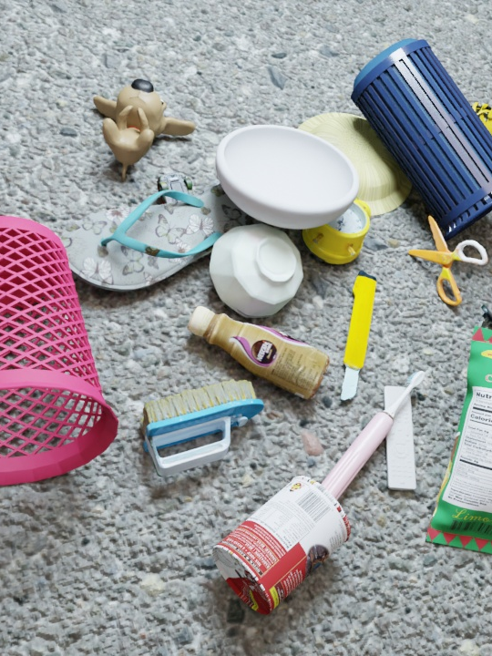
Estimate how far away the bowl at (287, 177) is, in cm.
102.9
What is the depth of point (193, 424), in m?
0.881
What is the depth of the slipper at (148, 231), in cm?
99.0
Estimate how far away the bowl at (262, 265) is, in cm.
100.5
